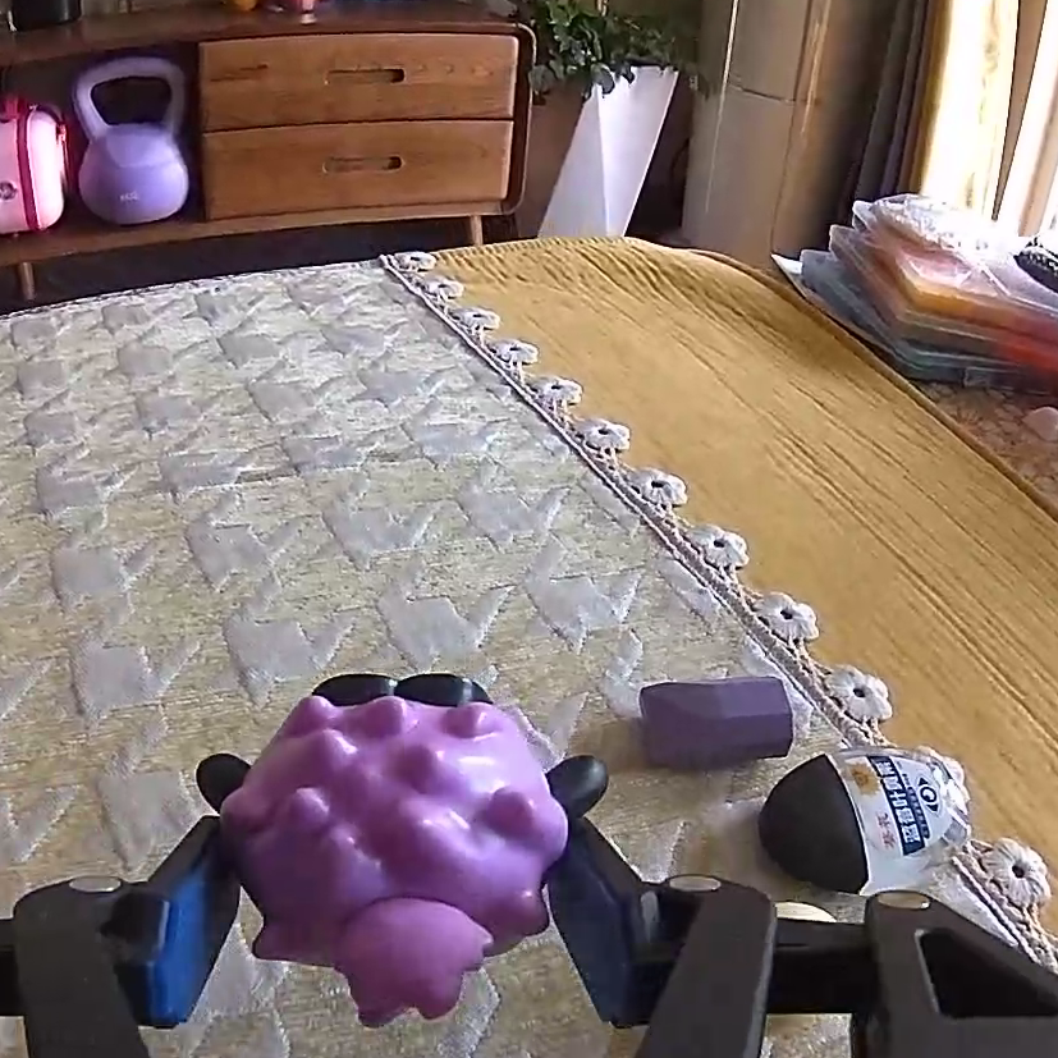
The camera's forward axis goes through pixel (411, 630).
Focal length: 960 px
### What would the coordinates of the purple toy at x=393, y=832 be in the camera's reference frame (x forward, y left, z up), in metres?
[0.121, 0.000, -0.029]

